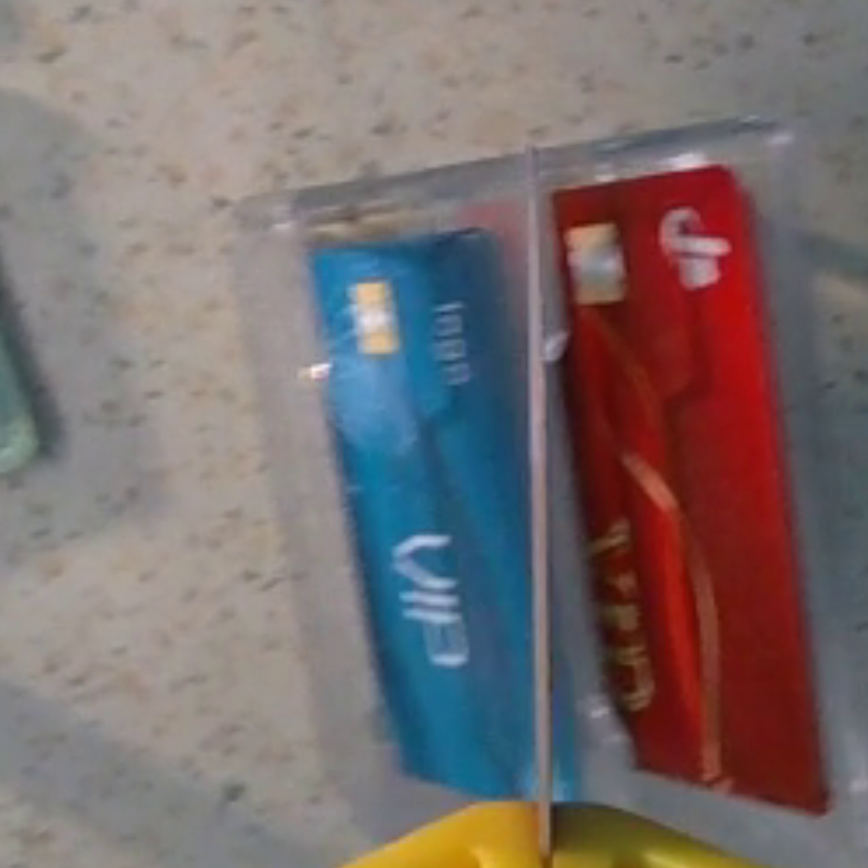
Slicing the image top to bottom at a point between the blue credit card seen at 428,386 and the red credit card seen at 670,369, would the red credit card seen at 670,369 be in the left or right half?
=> right
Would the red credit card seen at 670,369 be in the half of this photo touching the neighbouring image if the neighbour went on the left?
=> no
